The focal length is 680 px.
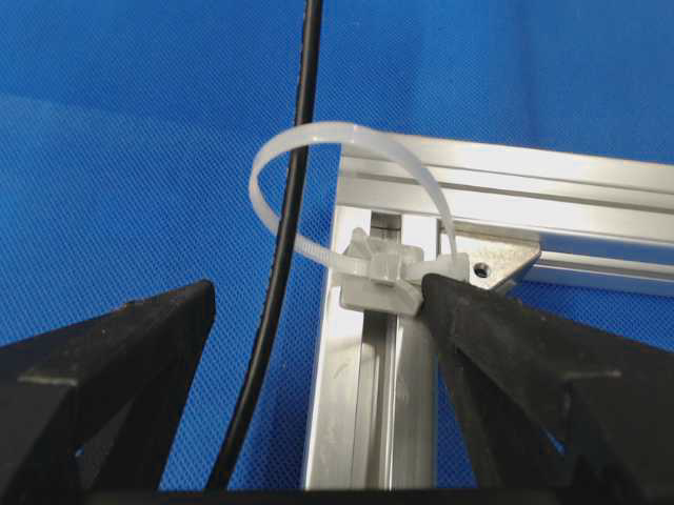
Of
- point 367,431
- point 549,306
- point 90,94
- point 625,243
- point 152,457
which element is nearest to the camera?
point 152,457

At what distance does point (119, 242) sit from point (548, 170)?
0.424ft

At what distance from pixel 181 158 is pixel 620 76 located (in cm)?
16.8

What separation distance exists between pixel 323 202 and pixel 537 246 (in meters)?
0.070

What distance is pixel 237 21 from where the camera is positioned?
0.864 ft

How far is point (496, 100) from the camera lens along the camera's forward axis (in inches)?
9.88

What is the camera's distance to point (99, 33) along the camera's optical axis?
255 millimetres

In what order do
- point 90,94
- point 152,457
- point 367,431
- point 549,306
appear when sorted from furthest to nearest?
point 90,94, point 549,306, point 367,431, point 152,457

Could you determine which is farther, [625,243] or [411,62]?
[411,62]

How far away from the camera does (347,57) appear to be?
10.14 inches

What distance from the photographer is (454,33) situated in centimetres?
26.8

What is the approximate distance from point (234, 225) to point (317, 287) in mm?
34

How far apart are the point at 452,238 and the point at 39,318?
11.9 cm

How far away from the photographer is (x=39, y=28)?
0.254 metres

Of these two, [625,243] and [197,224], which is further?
[197,224]

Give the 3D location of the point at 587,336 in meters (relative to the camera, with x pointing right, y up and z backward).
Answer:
(0.037, -0.011, -0.100)

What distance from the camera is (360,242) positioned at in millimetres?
177

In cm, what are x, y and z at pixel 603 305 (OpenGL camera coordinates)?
(8.3, -1.3, -20.9)

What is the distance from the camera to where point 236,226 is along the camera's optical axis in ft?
0.706

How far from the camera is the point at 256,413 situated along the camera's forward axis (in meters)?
0.185

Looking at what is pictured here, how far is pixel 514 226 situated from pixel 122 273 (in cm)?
11.4

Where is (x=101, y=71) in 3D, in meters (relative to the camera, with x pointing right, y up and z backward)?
(-0.083, 0.069, -0.245)
